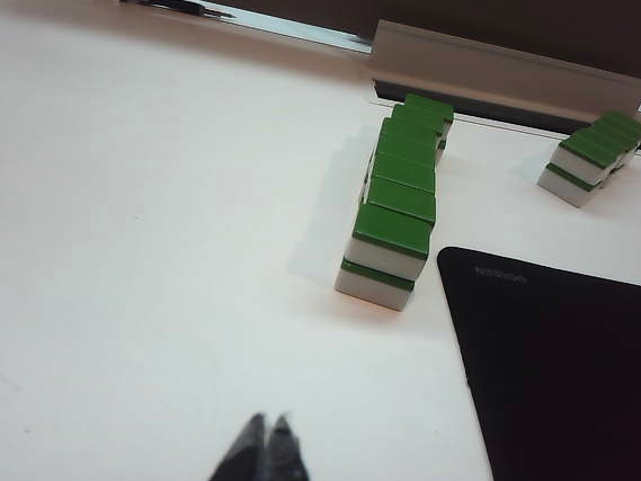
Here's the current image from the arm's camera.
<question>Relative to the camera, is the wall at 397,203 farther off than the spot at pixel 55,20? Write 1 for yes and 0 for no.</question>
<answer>0</answer>
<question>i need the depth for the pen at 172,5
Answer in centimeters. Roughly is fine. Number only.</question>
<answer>62</answer>
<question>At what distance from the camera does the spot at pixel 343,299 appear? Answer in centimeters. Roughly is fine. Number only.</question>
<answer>30</answer>
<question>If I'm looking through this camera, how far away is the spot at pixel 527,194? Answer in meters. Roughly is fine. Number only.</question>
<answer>0.46</answer>
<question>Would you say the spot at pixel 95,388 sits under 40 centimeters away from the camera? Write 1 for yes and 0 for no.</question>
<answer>1</answer>
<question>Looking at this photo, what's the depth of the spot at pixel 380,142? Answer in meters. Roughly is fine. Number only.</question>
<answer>0.37</answer>
